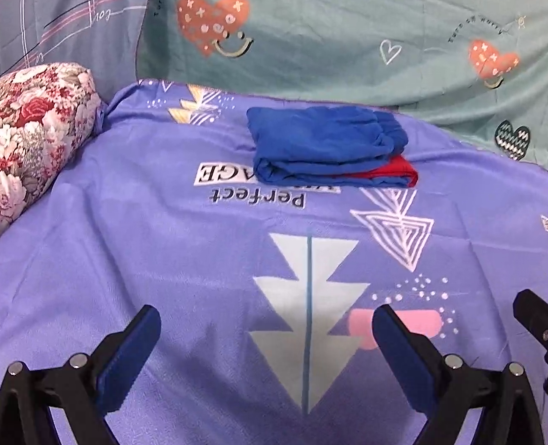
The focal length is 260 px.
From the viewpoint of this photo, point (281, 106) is 45.3 cm away.
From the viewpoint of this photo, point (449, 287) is 18.8 cm away.
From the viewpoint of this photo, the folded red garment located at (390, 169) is 28.5 cm away.
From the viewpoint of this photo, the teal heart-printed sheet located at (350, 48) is 41.4 cm away.
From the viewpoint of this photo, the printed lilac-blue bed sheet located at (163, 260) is 20.4 cm away.
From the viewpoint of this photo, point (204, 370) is 13.2 cm away.
